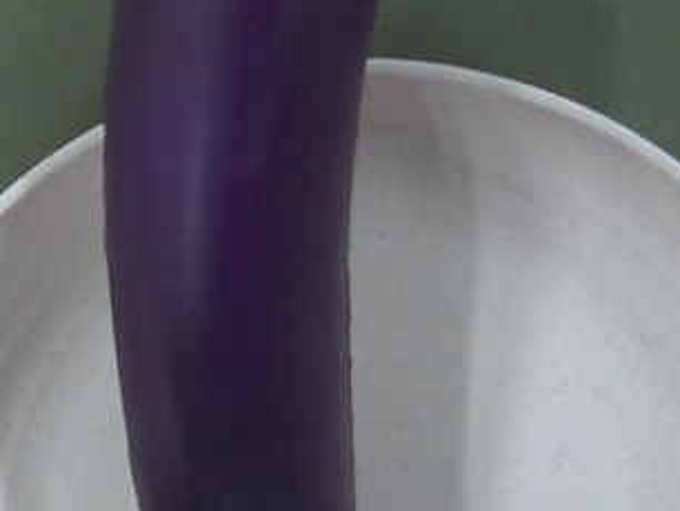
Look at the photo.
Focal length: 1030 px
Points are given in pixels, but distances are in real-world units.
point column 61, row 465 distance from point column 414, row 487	7.5 centimeters
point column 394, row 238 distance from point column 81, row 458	8.1 centimeters
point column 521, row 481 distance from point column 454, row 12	9.9 centimeters
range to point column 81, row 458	21.7 centimeters
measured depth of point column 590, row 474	22.6 centimeters
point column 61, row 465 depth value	21.7 centimeters
